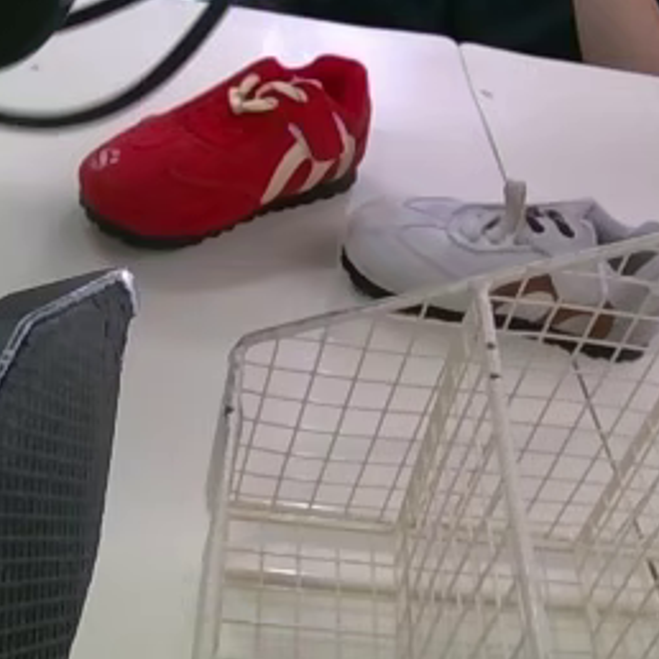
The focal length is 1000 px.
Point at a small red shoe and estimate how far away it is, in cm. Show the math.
Pixel: (274, 139)
Opposite edges: (83, 199), (369, 104)
Size in the image = √((369 - 83)² + (199 - 104)²) = 301 px
Physical size ≈ 15.3 cm
Depth = focal length · physical size / size in the image = 1000 · 15.3 / 301 = 50.8 cm
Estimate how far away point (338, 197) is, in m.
0.54
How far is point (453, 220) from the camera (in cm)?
48.1
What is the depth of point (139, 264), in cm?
46.8
